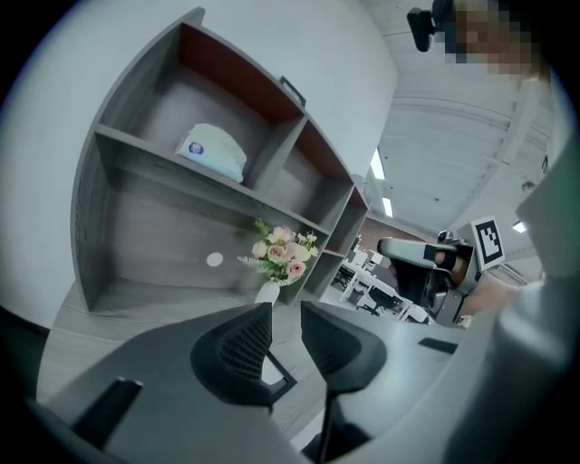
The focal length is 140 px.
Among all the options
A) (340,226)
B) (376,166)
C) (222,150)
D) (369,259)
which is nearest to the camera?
(222,150)

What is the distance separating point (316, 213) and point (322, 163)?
19.4 centimetres

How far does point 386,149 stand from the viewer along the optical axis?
1.897 metres

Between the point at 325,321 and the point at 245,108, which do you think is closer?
the point at 325,321

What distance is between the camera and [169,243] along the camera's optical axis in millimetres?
280

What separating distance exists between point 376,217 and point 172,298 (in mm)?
5545

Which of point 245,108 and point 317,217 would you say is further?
point 317,217

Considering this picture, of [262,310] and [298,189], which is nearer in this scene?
[262,310]

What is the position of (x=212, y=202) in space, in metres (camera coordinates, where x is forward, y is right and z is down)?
(0.315, -0.196, -0.077)

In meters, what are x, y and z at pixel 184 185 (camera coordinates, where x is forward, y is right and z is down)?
(0.255, -0.239, -0.108)

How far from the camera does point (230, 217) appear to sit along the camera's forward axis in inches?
14.29

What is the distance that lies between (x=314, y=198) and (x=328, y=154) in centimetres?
20.8

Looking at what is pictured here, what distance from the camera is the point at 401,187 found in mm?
2595

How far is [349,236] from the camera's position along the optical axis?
0.679 m

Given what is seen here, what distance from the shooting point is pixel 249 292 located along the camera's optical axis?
0.489 meters

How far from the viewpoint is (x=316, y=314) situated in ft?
0.281

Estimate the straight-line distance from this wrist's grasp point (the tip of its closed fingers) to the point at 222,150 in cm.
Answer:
26.0

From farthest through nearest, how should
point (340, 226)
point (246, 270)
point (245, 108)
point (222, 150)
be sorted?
1. point (340, 226)
2. point (246, 270)
3. point (245, 108)
4. point (222, 150)

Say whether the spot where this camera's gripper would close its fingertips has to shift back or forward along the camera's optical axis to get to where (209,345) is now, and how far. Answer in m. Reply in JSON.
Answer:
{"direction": "back", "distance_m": 0.064}

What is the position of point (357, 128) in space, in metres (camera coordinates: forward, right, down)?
(0.562, 0.347, -0.541)

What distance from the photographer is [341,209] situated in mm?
477

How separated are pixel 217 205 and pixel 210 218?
0.041m

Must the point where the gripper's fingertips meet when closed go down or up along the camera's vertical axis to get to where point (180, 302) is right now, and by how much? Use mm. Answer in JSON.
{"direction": "down", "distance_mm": 132}

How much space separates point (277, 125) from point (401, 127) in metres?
2.221

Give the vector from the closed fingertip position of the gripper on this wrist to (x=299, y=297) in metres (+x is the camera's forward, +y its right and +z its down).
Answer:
(0.520, 0.037, 0.263)

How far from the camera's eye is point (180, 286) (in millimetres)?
330

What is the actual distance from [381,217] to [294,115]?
5323 mm
